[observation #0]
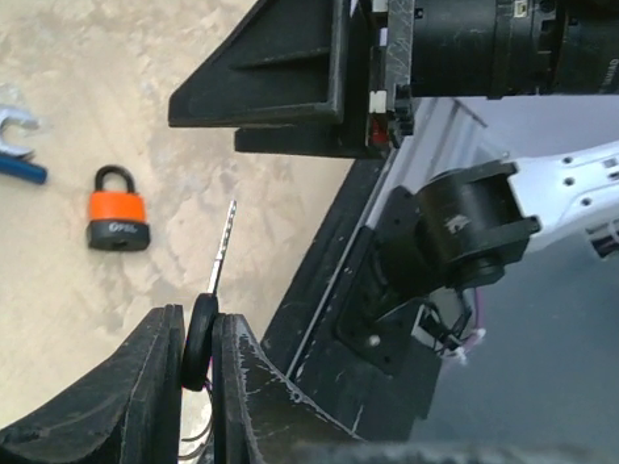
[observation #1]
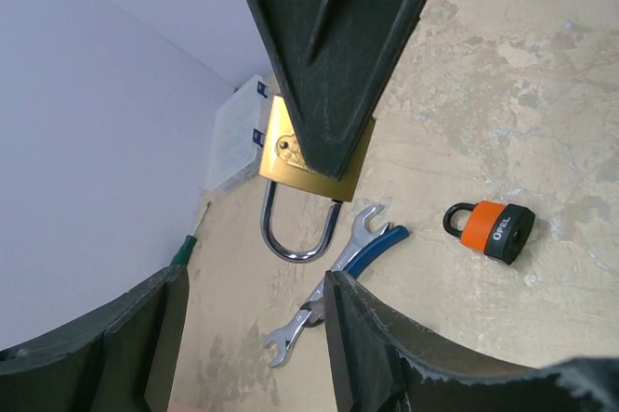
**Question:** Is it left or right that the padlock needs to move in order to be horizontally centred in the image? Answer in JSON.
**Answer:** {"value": "left"}

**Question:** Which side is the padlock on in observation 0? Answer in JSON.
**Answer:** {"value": "left"}

